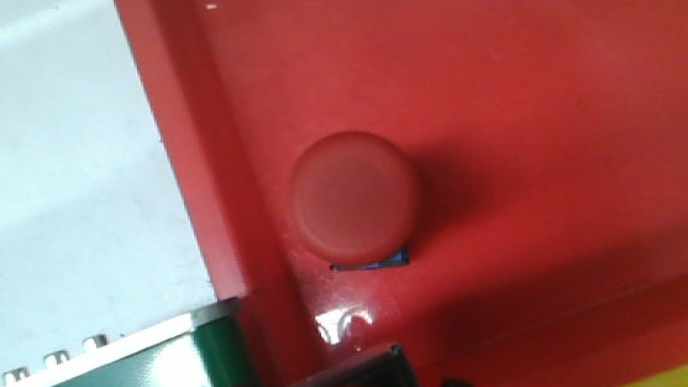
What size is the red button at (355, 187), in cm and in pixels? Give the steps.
Real size: about 3.7 cm
Endpoints: (355, 132), (355, 265)
Size in pixels = 265 - 132 = 133 px
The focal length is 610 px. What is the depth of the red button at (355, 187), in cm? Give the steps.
Distance = focal length * real size / size in pixels = 610 * 3.7 / 133 = 17.0 cm
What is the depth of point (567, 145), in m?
0.238
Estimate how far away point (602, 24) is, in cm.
24.0
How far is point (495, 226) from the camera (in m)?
0.238
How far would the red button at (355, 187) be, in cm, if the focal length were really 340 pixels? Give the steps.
Distance = focal length * real size / size in pixels = 340 * 3.7 / 133 = 9.5 cm
